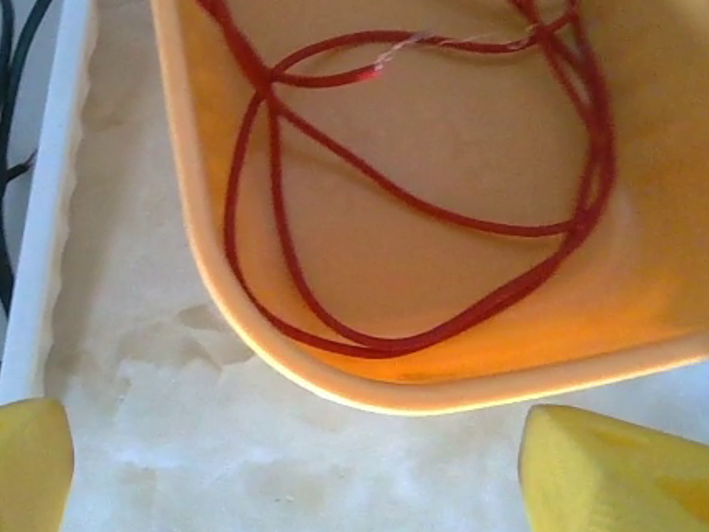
> Please say distance from gripper finger tip until the orange tub seen at x=269, y=351. Give it in inches. Just the number.
1.5
